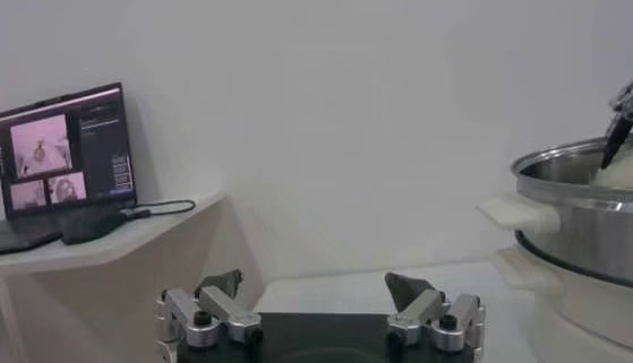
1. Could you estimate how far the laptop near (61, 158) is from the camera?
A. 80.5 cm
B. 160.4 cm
A. 80.5 cm
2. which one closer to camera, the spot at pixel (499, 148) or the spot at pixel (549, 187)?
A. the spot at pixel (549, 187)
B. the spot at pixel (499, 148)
A. the spot at pixel (549, 187)
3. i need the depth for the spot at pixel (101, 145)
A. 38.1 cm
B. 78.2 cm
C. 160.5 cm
B. 78.2 cm
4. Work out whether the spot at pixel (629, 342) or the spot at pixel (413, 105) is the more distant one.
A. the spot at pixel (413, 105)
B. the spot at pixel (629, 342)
A. the spot at pixel (413, 105)
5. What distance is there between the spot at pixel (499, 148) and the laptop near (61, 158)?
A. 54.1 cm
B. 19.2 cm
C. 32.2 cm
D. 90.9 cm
D. 90.9 cm
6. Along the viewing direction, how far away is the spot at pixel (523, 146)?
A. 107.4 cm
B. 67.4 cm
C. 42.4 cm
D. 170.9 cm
B. 67.4 cm
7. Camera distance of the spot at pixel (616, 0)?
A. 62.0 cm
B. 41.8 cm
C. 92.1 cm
A. 62.0 cm
